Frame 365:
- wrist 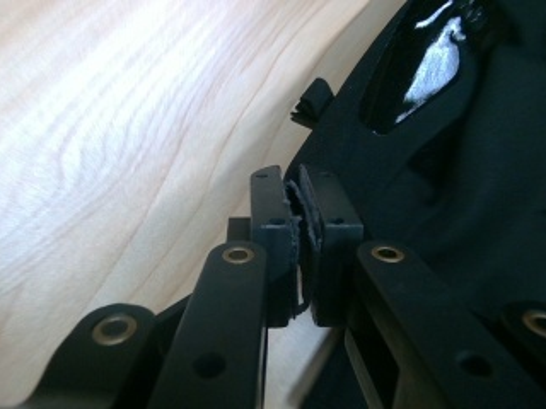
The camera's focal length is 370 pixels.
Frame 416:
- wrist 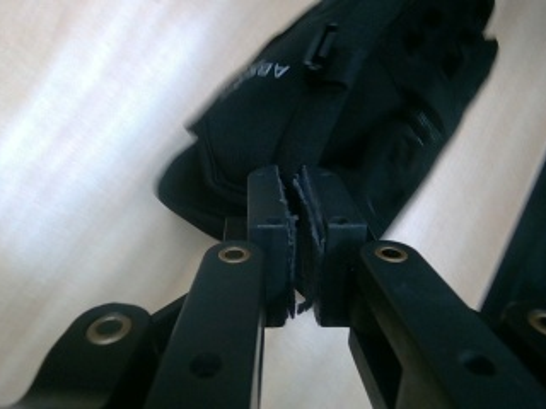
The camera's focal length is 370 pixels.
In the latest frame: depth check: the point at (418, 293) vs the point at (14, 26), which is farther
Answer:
Checking the point at (418, 293) against the point at (14, 26), the farther from the camera turns out to be the point at (14, 26).
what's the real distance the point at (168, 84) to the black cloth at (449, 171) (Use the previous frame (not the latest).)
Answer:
The real-world distance between the point at (168, 84) and the black cloth at (449, 171) is approximately 0.122 m.
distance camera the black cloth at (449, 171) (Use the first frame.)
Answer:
From the lens, the black cloth at (449, 171) is about 0.157 m away.
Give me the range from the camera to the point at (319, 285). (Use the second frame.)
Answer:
The point at (319, 285) has a depth from the camera of 0.086 m.
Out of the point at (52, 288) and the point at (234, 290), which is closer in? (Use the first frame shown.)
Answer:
The nearer to the camera, of the point at (52, 288) and the point at (234, 290), is the point at (234, 290).
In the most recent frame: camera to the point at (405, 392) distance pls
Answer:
The point at (405, 392) has a depth from the camera of 0.058 m.
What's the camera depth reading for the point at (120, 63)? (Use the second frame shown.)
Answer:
The camera sees the point at (120, 63) at a depth of 0.187 m.
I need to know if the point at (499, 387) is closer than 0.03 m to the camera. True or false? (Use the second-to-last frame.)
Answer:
false
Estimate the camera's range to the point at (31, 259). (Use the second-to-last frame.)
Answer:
By my estimate, the point at (31, 259) is 0.129 m from the camera.
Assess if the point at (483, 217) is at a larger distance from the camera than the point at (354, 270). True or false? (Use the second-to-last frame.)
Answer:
true
